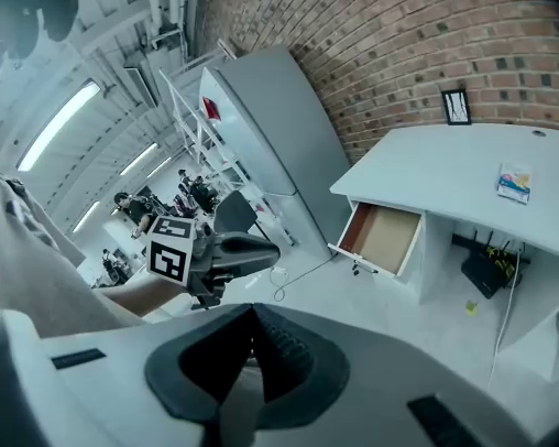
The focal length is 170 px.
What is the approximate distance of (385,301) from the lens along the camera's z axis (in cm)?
88.9

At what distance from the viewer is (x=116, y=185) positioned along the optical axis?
10.696 ft

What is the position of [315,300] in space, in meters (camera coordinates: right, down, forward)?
(0.275, 0.566, 1.174)

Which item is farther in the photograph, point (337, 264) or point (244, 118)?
point (337, 264)

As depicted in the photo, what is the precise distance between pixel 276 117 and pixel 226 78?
0.347 m

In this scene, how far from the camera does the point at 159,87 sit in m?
1.670

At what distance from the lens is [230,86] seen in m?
0.703

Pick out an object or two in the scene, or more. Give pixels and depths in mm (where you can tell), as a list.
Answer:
- small flat packet (512, 182)
- drawer (385, 239): 669 mm

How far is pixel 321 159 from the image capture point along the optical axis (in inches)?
42.02

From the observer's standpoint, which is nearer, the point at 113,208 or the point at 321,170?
the point at 321,170

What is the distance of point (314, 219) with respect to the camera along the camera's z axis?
1.153 metres

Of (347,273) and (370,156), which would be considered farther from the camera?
(347,273)

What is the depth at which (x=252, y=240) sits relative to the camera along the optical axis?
0.277m

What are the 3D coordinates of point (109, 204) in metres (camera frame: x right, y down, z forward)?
(-4.736, -0.571, 3.252)

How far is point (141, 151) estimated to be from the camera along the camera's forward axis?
334.8 centimetres

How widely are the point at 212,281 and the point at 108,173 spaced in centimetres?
538.4

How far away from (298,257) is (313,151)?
3.229 feet

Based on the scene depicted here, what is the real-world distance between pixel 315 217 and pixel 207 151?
1661mm
